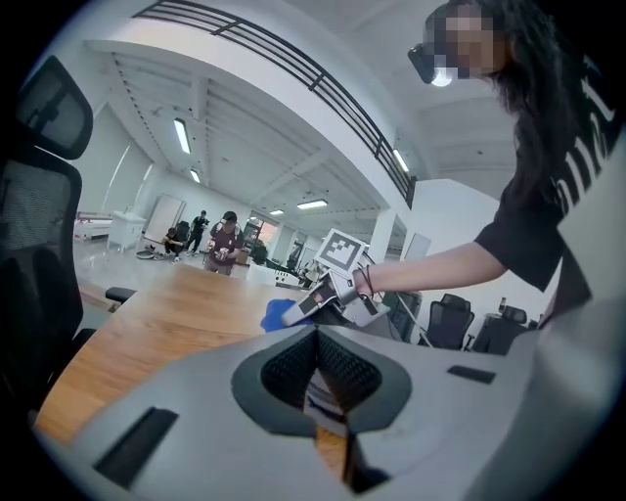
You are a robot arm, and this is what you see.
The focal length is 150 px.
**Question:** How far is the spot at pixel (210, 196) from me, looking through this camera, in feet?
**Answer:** 15.6

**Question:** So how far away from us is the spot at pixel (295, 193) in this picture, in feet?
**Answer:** 12.6

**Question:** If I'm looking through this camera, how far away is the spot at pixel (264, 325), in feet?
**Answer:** 0.8

